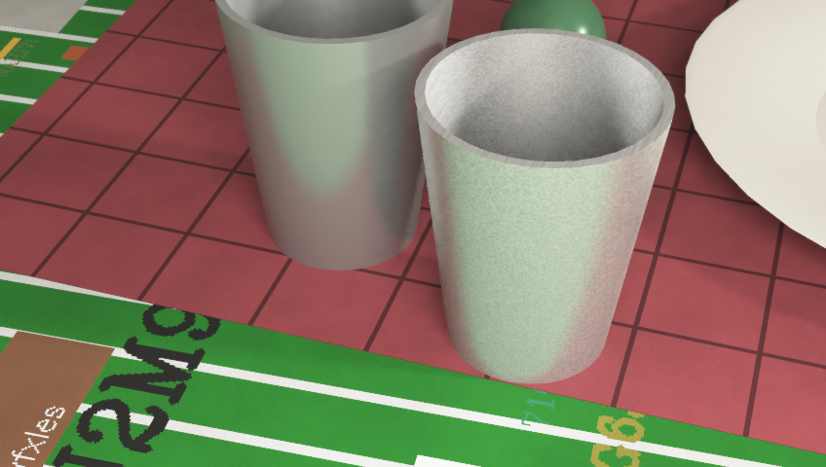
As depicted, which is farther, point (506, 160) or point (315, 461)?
point (315, 461)

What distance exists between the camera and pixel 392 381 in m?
0.421

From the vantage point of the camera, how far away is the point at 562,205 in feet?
1.199

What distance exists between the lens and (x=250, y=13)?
0.448 meters

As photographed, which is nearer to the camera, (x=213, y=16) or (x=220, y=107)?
(x=220, y=107)

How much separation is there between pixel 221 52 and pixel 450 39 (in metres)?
0.098

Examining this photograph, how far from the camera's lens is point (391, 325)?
0.441m

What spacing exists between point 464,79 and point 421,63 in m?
0.015

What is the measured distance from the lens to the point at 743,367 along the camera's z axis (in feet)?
1.398

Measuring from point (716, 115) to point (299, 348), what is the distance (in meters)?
0.188

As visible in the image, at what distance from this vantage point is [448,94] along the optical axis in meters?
0.406

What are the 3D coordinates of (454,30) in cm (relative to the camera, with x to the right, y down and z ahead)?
(1.8, -8.9, 59.2)

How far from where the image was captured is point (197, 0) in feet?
2.008

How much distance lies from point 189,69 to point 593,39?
8.49 inches

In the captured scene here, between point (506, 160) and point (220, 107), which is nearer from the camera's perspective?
point (506, 160)

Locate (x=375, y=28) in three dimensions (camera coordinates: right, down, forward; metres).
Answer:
(-0.013, -0.071, 0.467)

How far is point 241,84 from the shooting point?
0.426 meters
